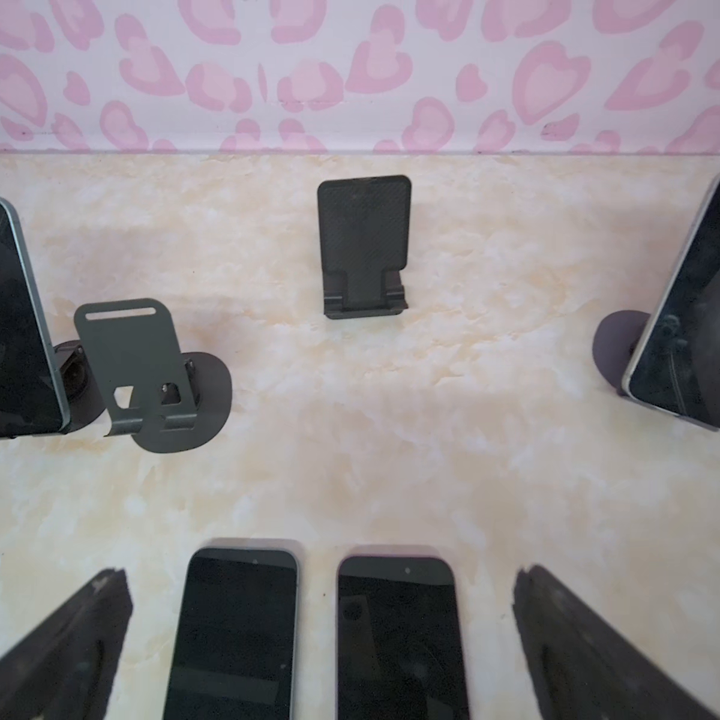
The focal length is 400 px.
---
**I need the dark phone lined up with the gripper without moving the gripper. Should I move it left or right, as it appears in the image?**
right

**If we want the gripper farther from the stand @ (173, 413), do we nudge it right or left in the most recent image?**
right

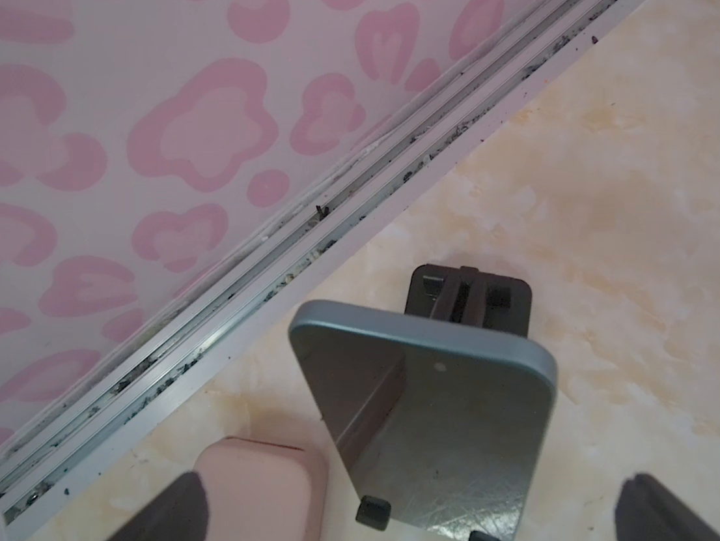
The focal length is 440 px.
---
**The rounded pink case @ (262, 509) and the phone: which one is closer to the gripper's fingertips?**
the phone

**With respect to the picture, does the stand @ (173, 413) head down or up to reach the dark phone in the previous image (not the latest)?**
down

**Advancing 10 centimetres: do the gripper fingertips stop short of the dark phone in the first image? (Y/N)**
N

